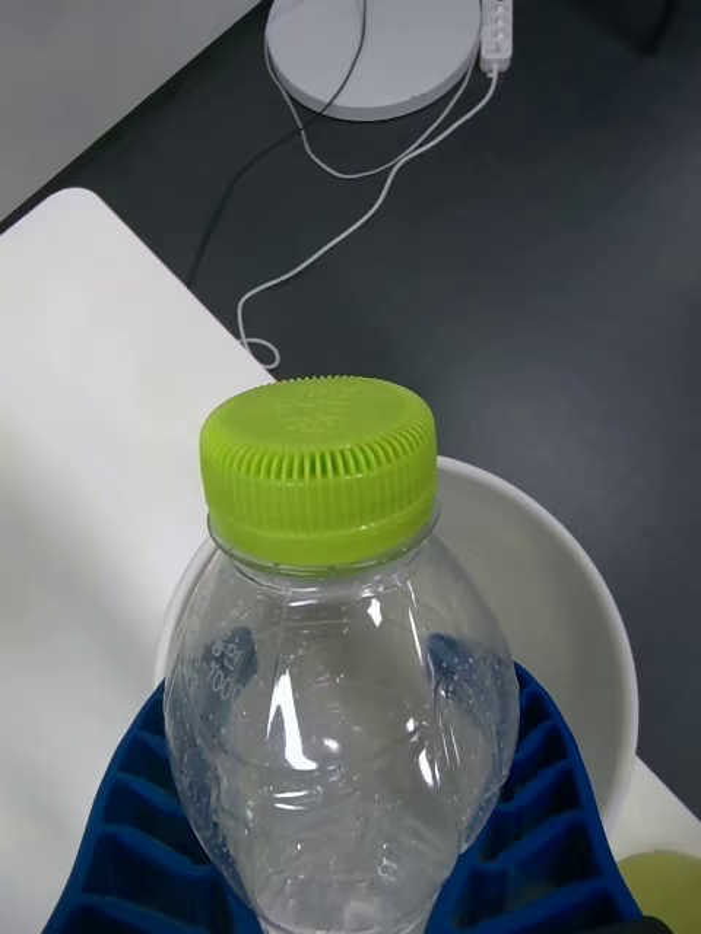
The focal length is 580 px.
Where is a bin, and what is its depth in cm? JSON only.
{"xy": [586, 613], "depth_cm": 26.1}
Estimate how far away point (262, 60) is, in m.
1.573
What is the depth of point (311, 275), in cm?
138.6
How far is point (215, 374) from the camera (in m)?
0.542
